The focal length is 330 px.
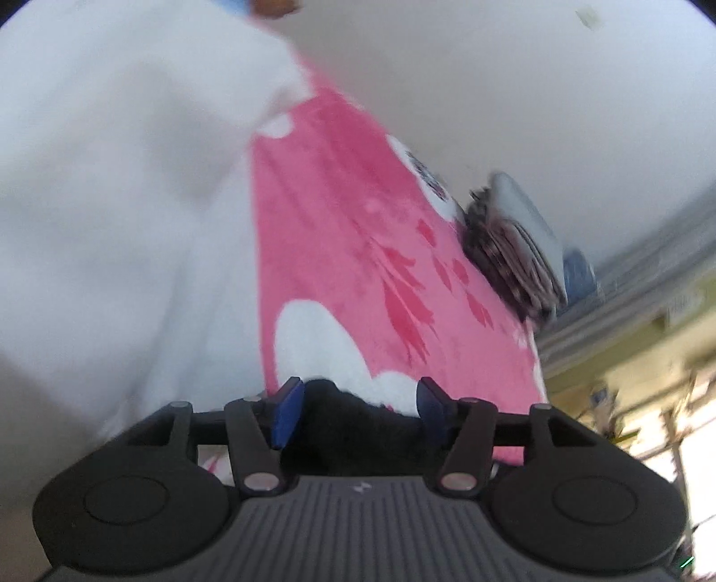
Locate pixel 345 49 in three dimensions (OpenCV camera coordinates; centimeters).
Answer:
(-5.9, -104.0, 107.2)

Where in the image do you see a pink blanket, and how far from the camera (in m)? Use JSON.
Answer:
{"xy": [358, 250], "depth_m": 0.313}

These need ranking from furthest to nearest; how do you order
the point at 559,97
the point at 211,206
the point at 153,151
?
the point at 559,97
the point at 211,206
the point at 153,151

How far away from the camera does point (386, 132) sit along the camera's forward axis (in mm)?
580

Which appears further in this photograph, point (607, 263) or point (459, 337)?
point (607, 263)

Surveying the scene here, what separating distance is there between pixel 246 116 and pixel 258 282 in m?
0.12

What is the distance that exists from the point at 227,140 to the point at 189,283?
0.06 meters

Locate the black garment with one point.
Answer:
(352, 430)

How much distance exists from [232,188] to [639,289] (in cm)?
183.0

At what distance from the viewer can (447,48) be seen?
1016mm

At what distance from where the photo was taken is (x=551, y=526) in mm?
42

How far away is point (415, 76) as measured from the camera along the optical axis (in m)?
1.12

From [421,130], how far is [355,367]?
1306mm

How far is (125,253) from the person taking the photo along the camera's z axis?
0.246 feet

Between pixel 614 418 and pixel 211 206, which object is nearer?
pixel 211 206

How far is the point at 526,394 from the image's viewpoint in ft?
1.64

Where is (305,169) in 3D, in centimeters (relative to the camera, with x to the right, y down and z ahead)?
(-5.4, -13.3, 30.7)

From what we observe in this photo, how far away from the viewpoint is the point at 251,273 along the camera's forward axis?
0.17m

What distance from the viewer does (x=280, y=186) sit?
0.872 feet
